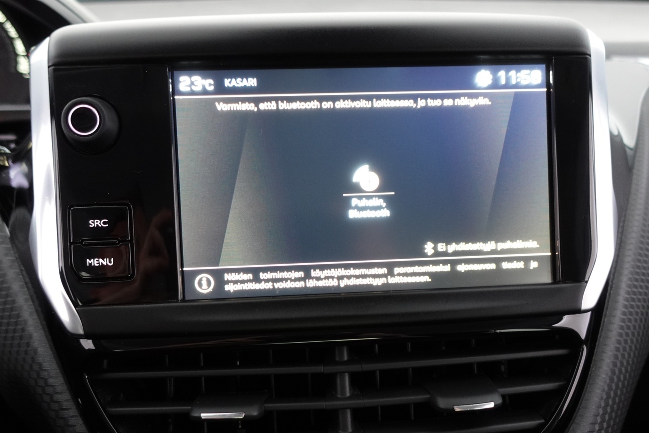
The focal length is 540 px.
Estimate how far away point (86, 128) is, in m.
0.20
